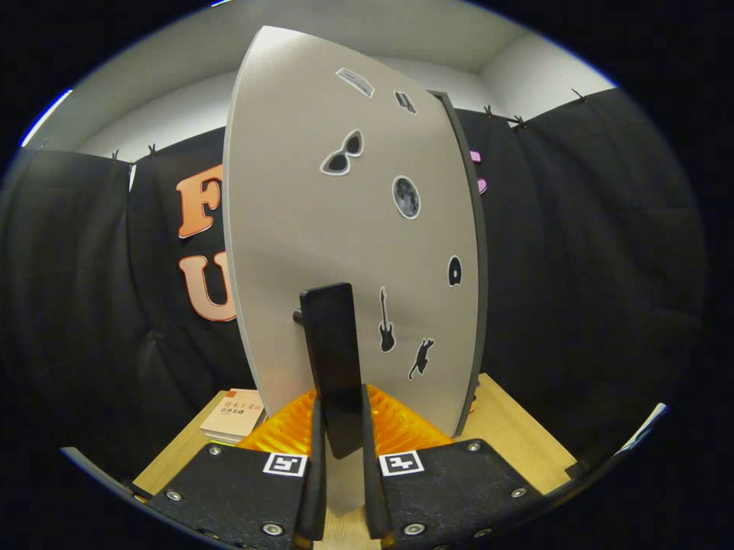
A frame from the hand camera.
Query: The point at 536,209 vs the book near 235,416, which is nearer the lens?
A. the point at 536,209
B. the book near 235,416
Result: B
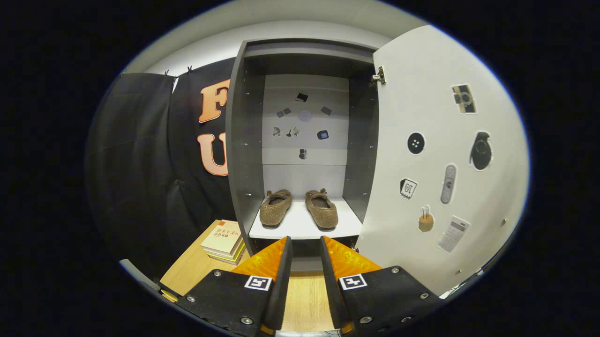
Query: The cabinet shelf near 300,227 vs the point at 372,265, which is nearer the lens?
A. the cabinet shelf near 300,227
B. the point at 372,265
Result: B
